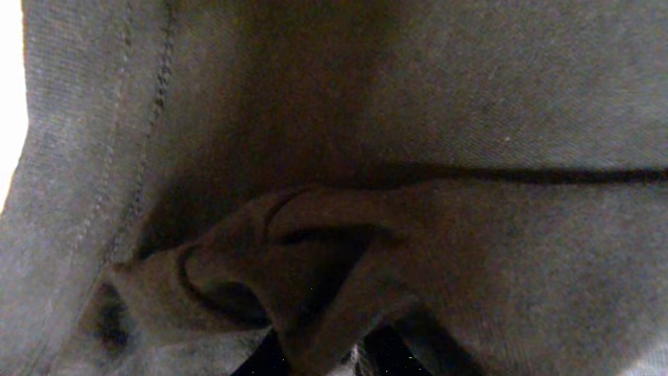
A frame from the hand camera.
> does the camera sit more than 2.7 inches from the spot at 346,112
Yes.
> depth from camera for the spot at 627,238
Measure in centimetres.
8.5 centimetres.
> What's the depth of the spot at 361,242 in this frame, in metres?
0.090 metres.
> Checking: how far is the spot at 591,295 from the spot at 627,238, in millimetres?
17 millimetres.
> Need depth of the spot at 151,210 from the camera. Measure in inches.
4.3 inches.
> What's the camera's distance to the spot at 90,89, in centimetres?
10.1 centimetres.
